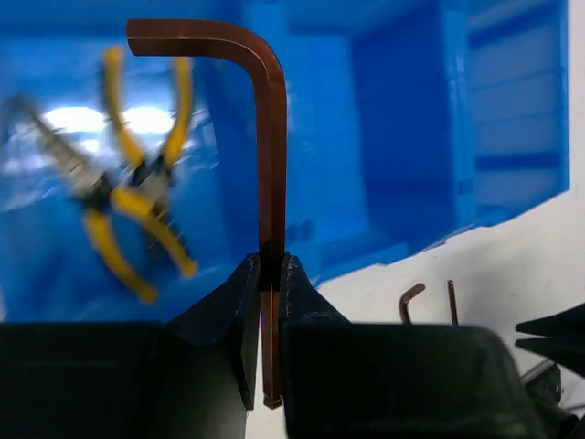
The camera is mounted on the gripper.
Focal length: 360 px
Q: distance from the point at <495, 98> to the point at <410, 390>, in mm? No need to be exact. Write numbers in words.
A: four hundred thirty-nine millimetres
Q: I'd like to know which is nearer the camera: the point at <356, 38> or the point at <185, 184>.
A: the point at <185, 184>
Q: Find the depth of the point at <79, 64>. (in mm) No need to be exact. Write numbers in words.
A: two hundred forty-eight millimetres
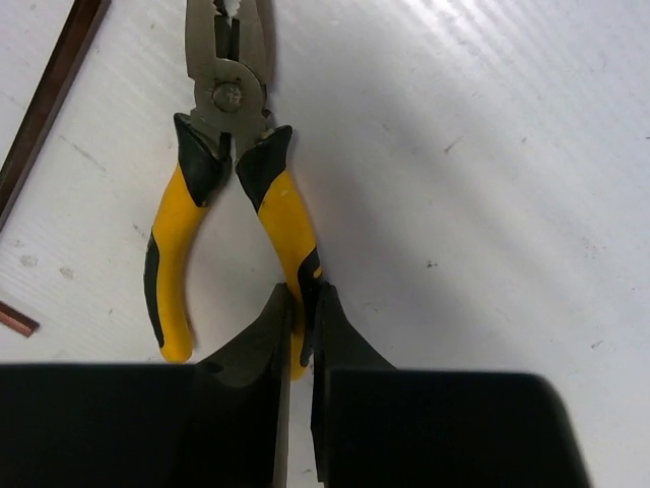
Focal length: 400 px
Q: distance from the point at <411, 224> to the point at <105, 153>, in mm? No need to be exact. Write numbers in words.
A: one hundred four millimetres
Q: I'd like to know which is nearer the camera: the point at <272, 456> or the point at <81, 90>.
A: the point at <272, 456>
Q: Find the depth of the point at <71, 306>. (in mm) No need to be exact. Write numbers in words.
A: one hundred sixty-three millimetres
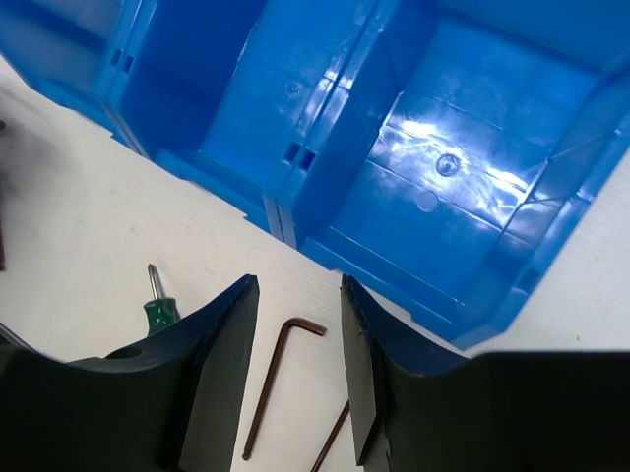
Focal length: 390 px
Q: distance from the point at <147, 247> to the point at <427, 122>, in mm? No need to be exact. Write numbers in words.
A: three hundred four millimetres
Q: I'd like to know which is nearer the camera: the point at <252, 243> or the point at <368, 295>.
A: the point at <368, 295>
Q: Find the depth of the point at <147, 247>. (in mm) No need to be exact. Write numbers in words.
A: four hundred seven millimetres
